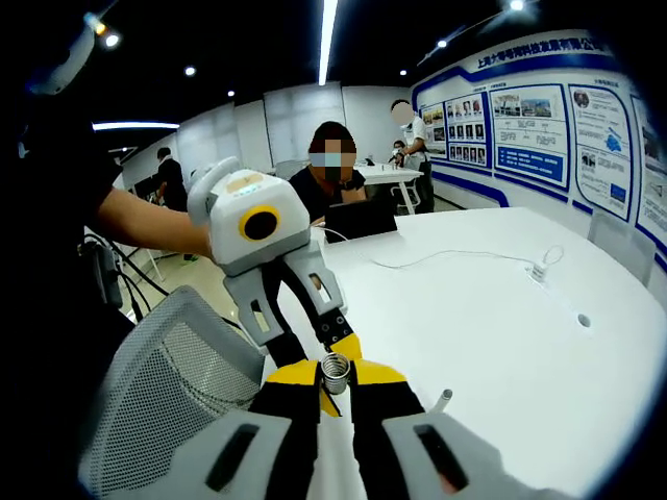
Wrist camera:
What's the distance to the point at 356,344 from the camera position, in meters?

0.14

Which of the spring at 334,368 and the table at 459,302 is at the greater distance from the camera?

table

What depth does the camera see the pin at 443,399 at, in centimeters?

16

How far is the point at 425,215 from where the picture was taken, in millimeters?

804

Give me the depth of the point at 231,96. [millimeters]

3380

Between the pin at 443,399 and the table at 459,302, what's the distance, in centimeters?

23

